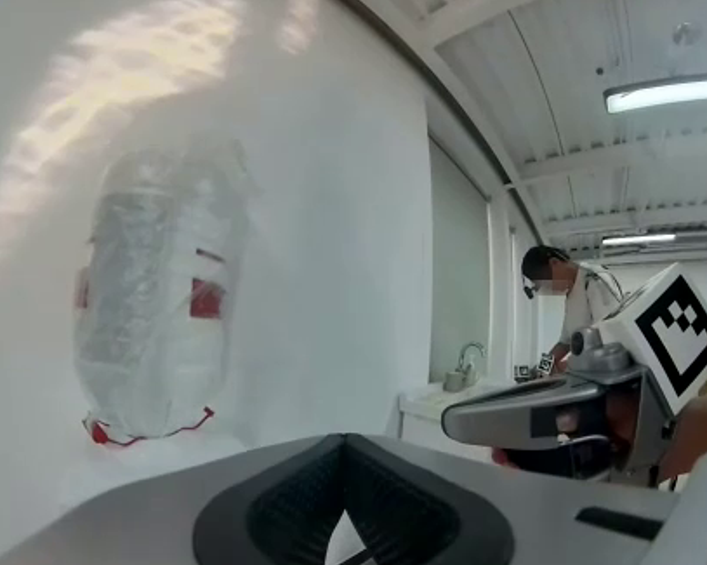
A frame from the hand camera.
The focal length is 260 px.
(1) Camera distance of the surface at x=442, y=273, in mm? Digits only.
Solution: 1648
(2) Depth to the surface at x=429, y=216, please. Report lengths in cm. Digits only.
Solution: 131.4
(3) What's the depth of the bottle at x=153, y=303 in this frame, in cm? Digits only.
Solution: 29.3
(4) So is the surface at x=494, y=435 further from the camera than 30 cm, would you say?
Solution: nope
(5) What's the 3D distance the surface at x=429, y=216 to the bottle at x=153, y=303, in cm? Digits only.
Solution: 126.7
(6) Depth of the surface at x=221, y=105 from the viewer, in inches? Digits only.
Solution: 24.6
